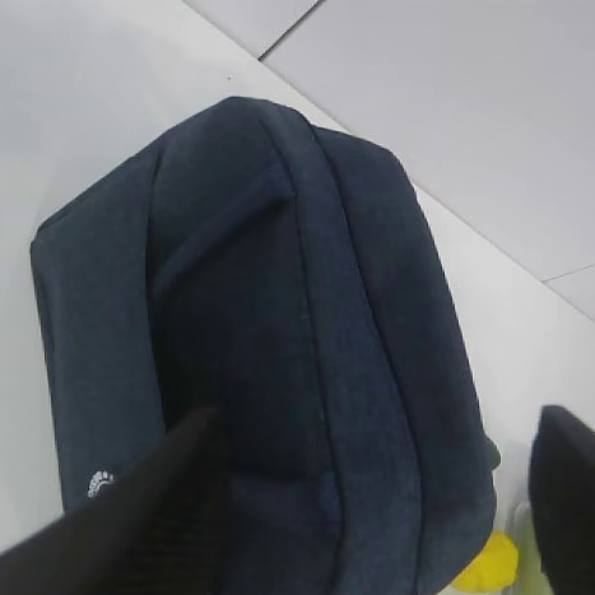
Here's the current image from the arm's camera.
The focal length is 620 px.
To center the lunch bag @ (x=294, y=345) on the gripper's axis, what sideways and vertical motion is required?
Left: 2.9 centimeters, then down: 2.4 centimeters
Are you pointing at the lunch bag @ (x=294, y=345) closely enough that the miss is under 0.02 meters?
No
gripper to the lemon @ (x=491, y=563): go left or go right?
Right
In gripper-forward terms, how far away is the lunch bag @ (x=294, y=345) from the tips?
9.2 centimeters
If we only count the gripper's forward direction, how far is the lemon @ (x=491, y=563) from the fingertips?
27.0 centimeters
